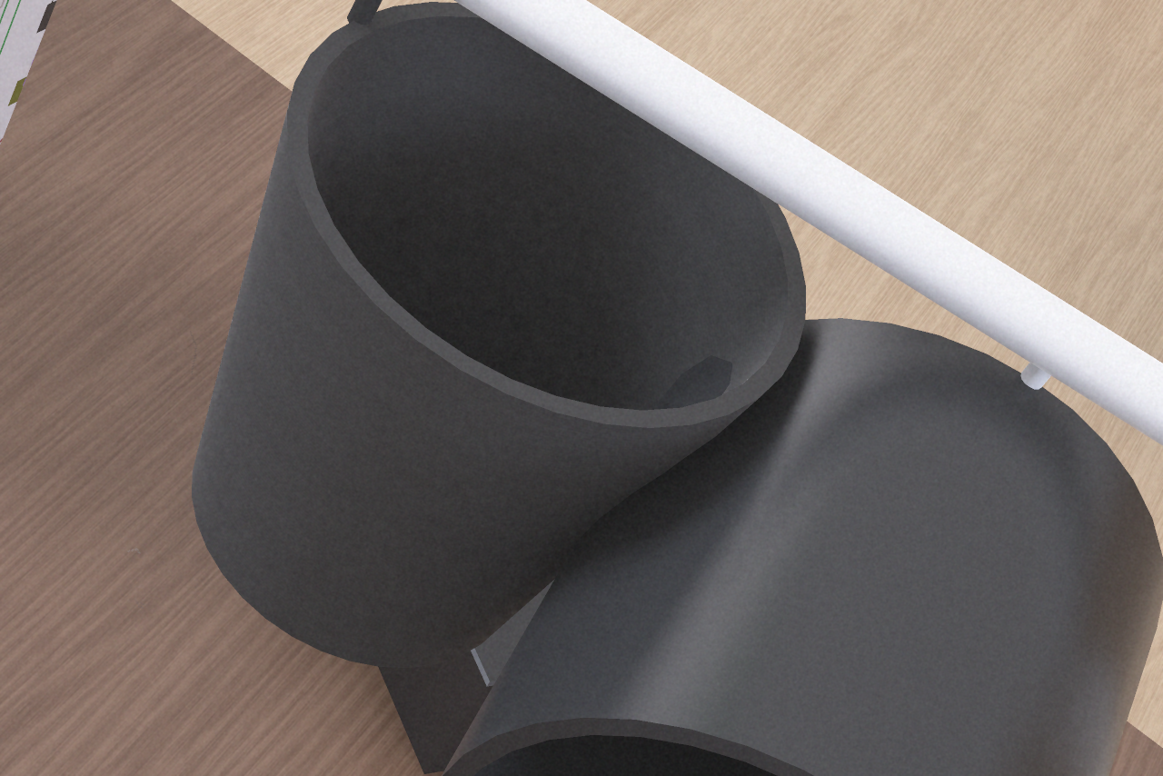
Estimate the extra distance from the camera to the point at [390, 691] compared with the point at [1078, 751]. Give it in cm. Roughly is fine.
approximately 31 cm

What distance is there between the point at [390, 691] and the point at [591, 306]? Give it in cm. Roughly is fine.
approximately 27 cm

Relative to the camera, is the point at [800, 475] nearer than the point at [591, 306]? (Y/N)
Y

